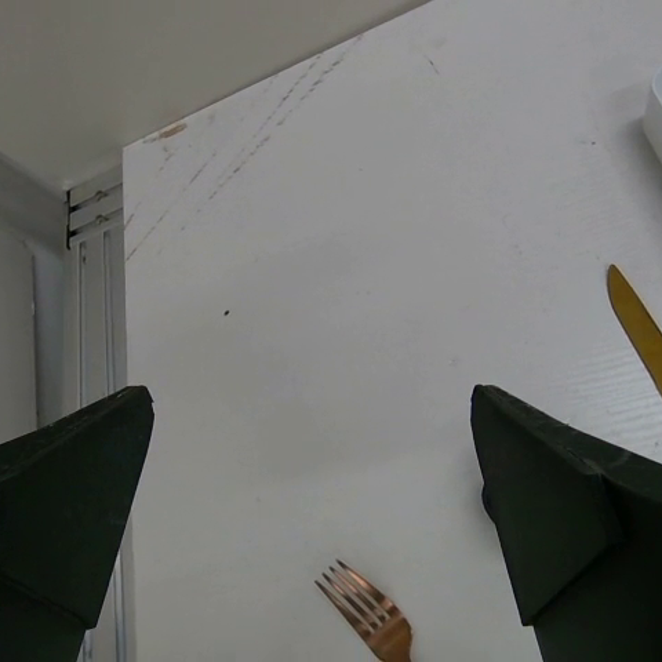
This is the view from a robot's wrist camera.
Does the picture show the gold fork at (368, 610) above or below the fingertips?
Below.
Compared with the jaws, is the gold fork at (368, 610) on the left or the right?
Right.
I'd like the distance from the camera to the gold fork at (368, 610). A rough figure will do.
Approx. 306 mm.
